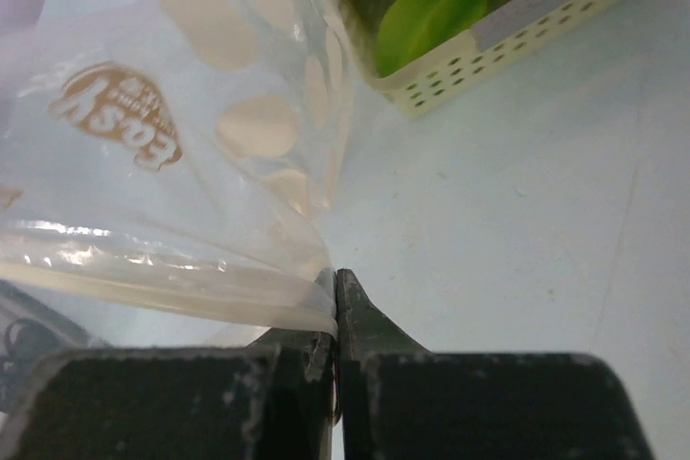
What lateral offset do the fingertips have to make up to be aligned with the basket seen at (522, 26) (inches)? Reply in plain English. The left/right gap between the gripper fingers and the basket seen at (522, 26) measures 4.0 inches right.
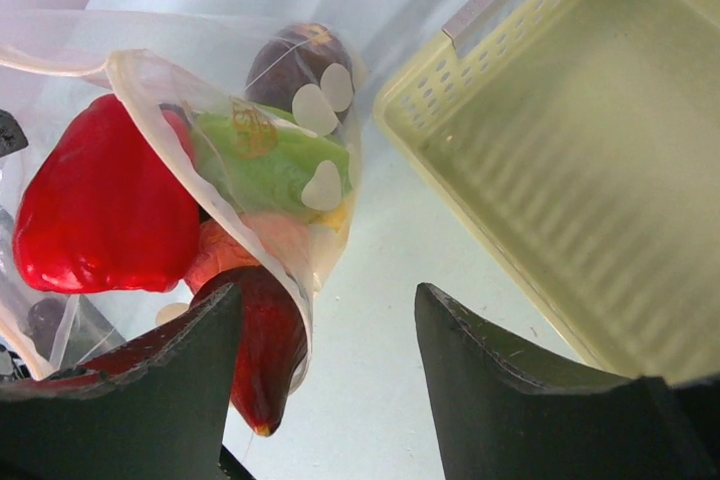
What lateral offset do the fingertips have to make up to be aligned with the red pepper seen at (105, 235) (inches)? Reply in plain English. The left/right gap between the gripper fingers and the red pepper seen at (105, 235) measures 3.4 inches left.
